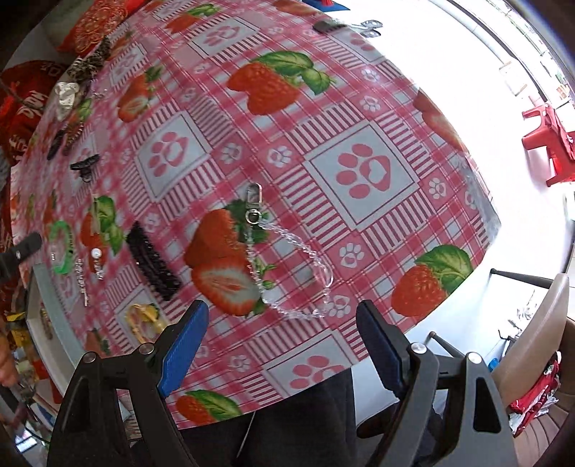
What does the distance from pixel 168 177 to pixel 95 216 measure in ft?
0.39

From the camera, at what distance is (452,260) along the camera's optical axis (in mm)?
145

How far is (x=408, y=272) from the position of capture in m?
0.15

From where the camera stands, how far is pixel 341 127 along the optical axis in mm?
159

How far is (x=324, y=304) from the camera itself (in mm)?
162

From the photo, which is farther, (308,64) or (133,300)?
(133,300)

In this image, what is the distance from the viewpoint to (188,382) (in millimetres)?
179

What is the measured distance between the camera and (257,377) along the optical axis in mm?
169

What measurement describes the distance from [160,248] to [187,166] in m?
0.08

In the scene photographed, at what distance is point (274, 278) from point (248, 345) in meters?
0.06

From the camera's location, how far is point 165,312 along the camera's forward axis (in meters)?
0.18

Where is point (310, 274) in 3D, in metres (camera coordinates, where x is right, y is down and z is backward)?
(0.022, 0.022, -0.163)

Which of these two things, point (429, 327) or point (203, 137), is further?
point (429, 327)

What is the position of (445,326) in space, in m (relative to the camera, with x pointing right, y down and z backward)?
(0.647, 0.320, -0.657)

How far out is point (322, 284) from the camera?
0.533ft

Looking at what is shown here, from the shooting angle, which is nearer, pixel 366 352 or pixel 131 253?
pixel 366 352

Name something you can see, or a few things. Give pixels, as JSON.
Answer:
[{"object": "clear bead chain", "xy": [306, 266]}]

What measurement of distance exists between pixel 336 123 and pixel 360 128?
0.02m
